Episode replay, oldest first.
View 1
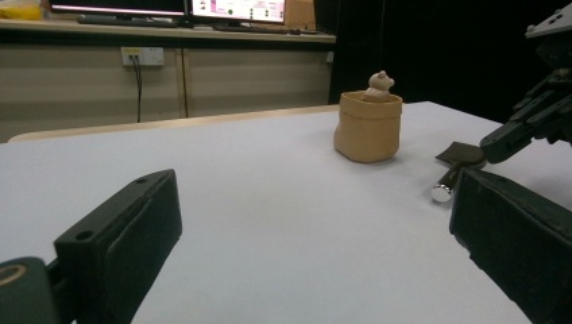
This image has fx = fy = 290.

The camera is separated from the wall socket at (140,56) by 50.2 inches.
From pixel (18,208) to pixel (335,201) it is 10.8 inches.
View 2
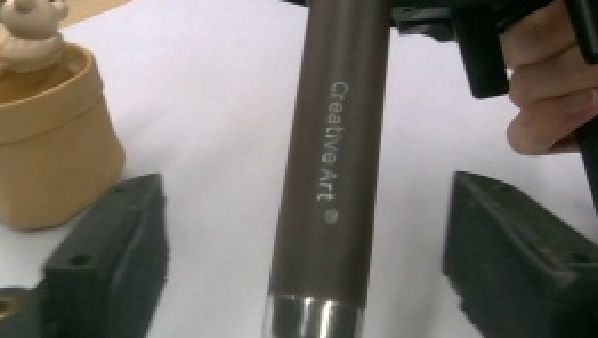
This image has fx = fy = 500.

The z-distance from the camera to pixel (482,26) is 6.5 inches.
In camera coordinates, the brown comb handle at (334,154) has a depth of 3.7 inches.
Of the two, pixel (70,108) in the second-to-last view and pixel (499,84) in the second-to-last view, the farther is pixel (70,108) in the second-to-last view.
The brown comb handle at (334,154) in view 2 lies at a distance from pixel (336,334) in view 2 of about 1.3 inches.
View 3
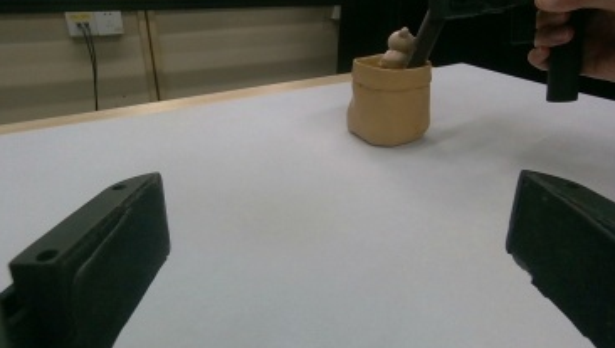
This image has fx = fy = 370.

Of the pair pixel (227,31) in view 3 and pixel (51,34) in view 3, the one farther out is pixel (227,31) in view 3.
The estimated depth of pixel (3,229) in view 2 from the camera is 9.7 inches.
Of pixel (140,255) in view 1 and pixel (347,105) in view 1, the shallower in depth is pixel (140,255) in view 1.
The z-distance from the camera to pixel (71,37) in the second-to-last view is 17.2 inches.
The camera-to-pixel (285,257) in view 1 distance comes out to 8.5 inches.
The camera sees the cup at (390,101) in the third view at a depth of 13.3 inches.
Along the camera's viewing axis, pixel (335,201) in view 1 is 11.3 inches out.
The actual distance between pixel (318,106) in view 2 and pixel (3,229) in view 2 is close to 8.8 inches.
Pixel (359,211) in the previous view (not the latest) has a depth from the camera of 3.6 inches.
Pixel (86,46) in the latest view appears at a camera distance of 48.5 inches.
